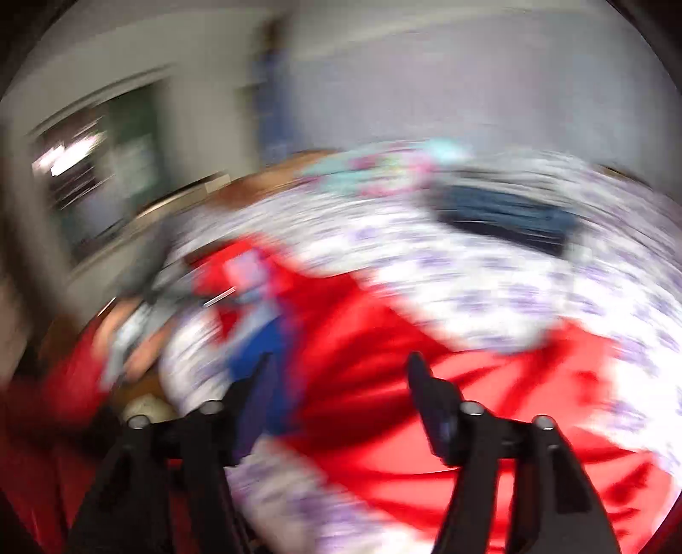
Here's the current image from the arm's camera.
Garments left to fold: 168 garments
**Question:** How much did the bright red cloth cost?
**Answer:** The photo can't show that

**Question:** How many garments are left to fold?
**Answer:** 168 garments

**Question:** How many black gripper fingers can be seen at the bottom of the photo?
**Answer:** Two

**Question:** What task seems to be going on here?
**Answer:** Someone seems to be sorting or folding laundry on a bed.

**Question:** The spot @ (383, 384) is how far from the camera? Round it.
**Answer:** around 20 centimetres

